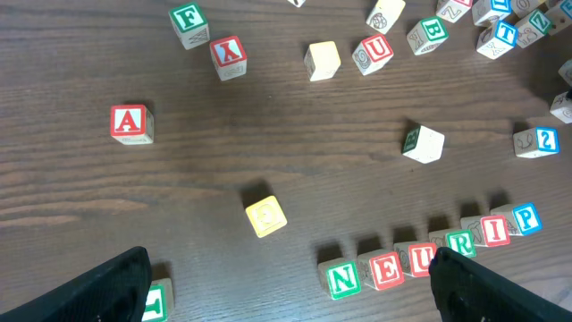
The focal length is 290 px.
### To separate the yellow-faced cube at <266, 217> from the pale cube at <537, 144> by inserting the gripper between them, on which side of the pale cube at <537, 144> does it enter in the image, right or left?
Left

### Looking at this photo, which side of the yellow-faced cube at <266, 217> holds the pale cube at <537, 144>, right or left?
Right

